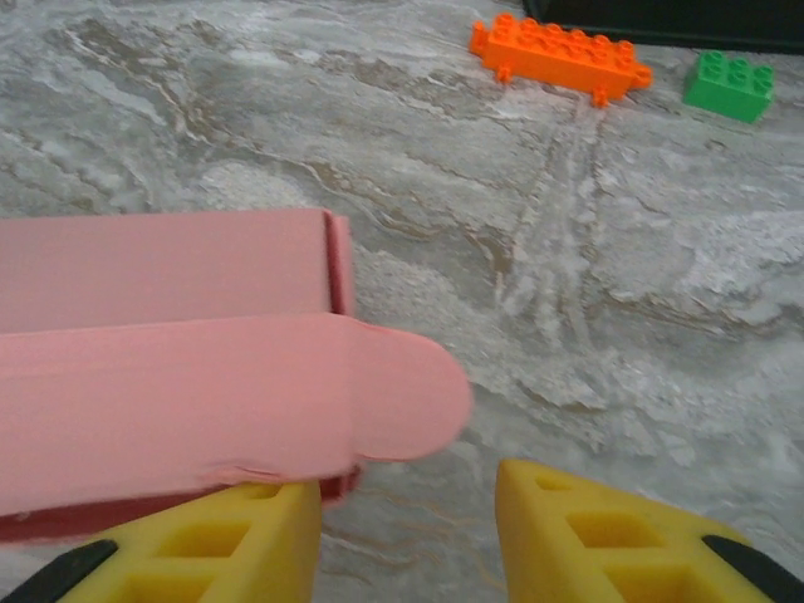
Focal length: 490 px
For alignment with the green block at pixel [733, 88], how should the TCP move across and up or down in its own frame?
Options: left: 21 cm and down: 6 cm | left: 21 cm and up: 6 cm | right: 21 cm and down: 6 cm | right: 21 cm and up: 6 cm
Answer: right: 21 cm and up: 6 cm
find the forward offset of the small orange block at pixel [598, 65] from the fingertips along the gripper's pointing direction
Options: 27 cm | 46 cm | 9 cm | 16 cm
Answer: 27 cm
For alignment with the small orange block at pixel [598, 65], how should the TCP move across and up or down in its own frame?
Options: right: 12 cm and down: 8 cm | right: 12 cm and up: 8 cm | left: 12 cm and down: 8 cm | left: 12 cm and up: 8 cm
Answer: right: 12 cm and up: 8 cm
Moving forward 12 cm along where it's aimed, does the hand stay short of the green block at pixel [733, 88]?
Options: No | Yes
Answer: Yes
